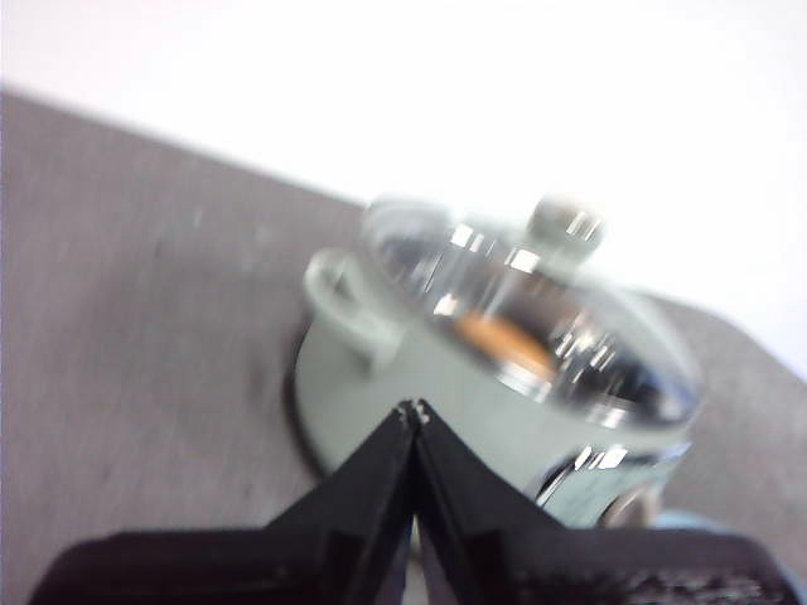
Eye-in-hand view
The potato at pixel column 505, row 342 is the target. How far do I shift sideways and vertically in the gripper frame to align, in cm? To line the gripper up with the potato at pixel column 505, row 342 in its own frame, it should move 6 centimetres right and 8 centimetres down.
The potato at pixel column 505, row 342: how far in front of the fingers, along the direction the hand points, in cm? The potato at pixel column 505, row 342 is 22 centimetres ahead.
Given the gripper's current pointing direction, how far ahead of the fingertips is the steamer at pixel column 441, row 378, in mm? 135 millimetres or so.
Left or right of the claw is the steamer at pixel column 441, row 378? Going by the photo, right.
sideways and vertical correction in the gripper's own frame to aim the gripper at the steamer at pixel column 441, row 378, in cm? Move the gripper 1 centimetre right and 6 centimetres down.
